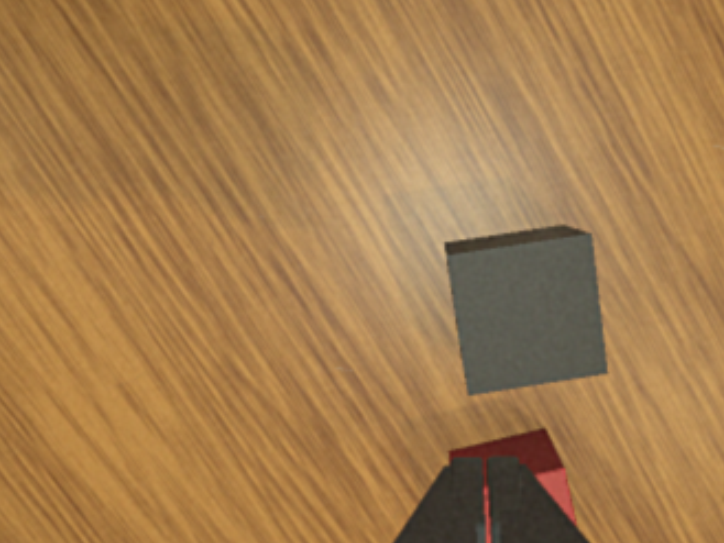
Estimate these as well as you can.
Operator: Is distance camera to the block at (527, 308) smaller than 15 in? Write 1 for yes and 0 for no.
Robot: 1
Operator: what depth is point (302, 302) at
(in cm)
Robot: About 29.5 cm from the camera.
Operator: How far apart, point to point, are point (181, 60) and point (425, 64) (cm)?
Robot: approx 9.6 cm
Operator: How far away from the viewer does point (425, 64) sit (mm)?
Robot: Point (425, 64) sits about 278 mm away.
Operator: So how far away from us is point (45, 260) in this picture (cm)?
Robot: Its depth is about 30.4 cm.
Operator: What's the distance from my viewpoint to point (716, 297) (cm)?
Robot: That's 27.7 cm.
